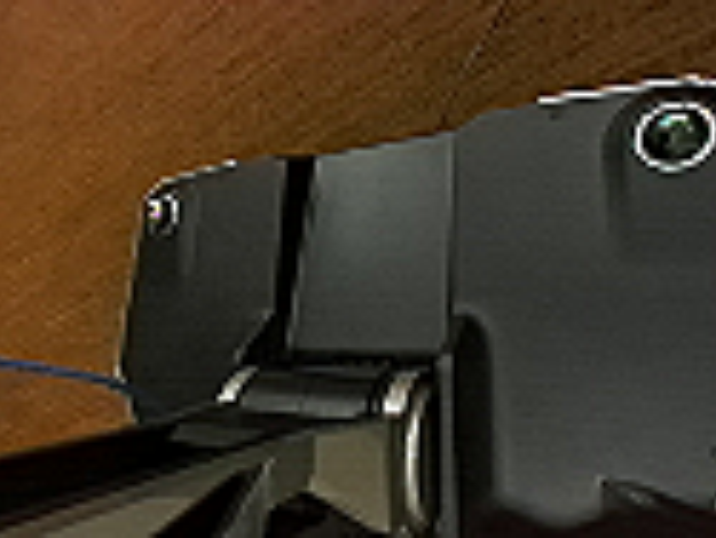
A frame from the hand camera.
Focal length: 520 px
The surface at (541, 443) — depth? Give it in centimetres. 40.9 centimetres.
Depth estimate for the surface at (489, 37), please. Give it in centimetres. 66.8 centimetres.
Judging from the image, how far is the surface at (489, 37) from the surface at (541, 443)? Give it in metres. 0.509 metres.
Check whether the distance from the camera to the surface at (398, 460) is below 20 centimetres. No.
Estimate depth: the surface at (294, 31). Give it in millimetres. 856 millimetres.
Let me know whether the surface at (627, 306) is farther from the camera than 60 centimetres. No.
